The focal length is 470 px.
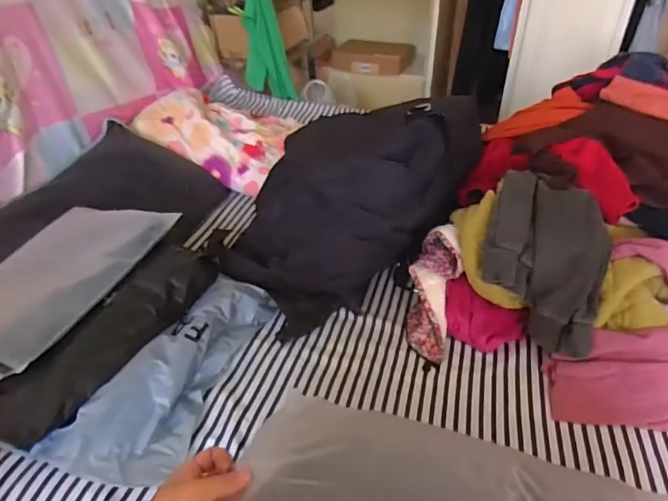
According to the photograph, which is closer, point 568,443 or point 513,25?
point 568,443

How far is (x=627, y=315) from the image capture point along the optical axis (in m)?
0.726

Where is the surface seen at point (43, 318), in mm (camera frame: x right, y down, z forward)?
(-440, 103, 731)

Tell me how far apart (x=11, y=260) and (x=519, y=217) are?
2.999 ft

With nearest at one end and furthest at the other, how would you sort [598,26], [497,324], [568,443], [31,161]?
[568,443]
[497,324]
[31,161]
[598,26]

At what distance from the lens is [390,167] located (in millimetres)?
827

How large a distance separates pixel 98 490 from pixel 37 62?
0.952m

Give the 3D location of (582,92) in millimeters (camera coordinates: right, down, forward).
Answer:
(551, -351, 1015)

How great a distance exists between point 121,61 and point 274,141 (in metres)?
0.466

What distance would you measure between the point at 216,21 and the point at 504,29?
114.4 centimetres

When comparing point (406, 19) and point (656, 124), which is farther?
point (406, 19)

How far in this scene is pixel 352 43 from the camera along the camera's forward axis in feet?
8.052

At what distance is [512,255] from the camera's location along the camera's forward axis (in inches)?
30.41

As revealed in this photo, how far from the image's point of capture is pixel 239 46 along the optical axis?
1829 millimetres

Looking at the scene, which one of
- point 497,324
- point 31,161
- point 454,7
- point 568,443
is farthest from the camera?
point 454,7

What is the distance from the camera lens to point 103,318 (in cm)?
78.1

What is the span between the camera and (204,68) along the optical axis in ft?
5.522

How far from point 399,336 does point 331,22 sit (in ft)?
6.973

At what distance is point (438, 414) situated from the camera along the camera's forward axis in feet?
2.473

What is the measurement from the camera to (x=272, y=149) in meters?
1.302

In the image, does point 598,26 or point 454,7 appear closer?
point 598,26

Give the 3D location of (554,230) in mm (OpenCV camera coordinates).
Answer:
(376, -34, 781)

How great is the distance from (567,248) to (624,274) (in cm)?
9.3
